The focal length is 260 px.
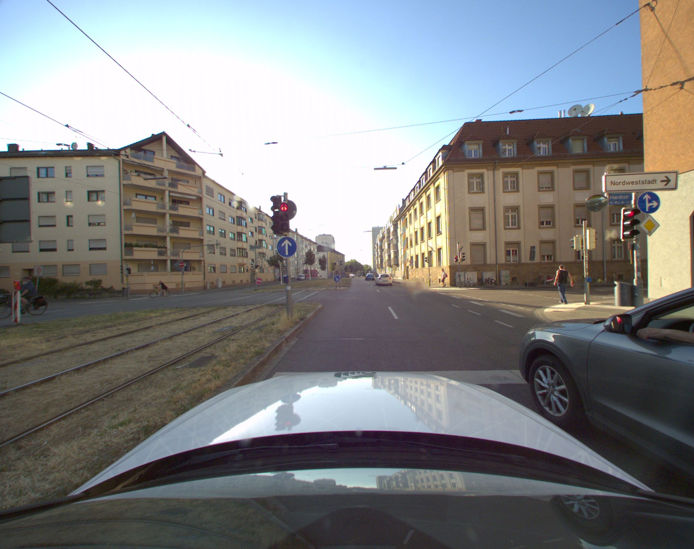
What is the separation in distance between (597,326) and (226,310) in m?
12.1

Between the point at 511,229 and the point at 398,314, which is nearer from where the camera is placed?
the point at 398,314

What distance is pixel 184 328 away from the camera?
7543mm

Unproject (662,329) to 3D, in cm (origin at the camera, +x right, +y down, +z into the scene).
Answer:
(251, 45, 210)

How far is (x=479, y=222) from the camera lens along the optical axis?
25102mm

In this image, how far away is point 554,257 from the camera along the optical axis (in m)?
24.9

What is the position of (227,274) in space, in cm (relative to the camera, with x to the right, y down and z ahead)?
(-2015, 17, 4214)

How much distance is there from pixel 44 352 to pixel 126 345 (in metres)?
1.41

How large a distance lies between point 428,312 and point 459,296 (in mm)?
6952

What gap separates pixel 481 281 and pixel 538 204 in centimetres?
902

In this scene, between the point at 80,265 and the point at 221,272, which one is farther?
the point at 221,272

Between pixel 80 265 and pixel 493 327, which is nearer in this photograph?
pixel 493 327

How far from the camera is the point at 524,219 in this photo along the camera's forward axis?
2478cm

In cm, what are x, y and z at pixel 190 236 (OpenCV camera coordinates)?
(-2037, -453, 3281)

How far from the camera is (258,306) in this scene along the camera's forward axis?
12049mm

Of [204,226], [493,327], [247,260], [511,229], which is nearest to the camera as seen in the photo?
[493,327]

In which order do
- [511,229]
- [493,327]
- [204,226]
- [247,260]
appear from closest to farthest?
[493,327]
[511,229]
[204,226]
[247,260]

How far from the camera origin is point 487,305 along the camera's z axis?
1157 centimetres

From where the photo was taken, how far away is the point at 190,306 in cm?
1319

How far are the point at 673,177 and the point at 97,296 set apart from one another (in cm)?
3939

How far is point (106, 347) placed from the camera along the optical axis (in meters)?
5.70

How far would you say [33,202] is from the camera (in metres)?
7.20

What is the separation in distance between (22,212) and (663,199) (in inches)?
740
